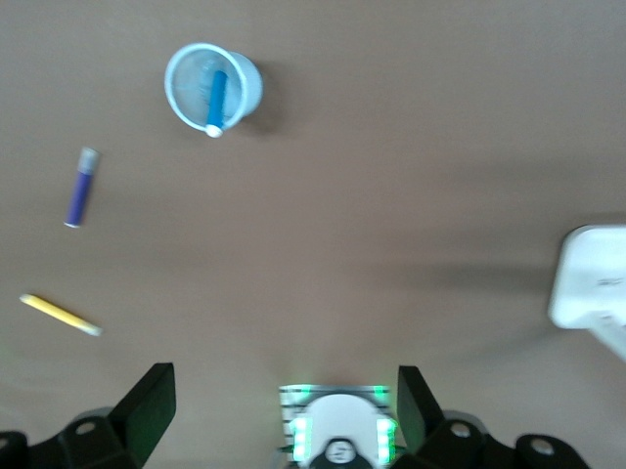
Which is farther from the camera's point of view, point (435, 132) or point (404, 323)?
point (404, 323)

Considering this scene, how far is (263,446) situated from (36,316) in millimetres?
496

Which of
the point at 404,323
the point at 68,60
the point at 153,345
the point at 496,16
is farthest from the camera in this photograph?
the point at 153,345

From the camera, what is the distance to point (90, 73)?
0.50 m

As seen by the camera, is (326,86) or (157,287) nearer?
(326,86)

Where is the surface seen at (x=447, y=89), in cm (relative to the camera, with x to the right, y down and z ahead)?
(16.8, -18.7, 48.0)

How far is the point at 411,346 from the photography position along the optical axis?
0.64 metres

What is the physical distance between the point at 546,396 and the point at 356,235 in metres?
0.46

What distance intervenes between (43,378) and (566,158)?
0.98 metres

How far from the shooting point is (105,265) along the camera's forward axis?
62.1 cm

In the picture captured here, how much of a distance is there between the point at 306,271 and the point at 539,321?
1.259ft

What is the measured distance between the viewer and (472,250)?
564 mm

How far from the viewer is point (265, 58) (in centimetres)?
48.1

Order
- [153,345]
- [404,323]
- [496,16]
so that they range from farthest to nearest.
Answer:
[153,345] > [404,323] > [496,16]

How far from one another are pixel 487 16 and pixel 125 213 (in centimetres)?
56.4

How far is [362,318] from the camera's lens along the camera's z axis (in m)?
0.62

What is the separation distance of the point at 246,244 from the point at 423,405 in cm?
49.1

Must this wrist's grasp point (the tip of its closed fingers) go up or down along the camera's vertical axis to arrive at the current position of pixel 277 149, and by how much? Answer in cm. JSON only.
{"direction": "up", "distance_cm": 18.1}

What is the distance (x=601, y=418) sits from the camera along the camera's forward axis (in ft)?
2.21

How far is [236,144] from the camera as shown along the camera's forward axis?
52.7cm

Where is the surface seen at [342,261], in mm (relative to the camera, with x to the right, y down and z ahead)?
(42, 39, 587)

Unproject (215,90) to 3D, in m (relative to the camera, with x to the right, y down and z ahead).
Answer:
(-0.114, -0.166, 0.429)

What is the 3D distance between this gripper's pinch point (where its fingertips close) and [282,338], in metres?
0.51

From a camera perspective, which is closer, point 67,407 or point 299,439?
point 299,439

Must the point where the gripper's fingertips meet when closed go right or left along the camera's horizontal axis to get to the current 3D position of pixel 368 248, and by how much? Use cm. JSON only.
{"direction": "right", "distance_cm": 9.1}

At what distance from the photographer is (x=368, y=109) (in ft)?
1.63

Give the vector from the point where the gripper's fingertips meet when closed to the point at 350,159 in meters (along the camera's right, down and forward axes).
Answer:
(0.059, -0.165, 0.360)
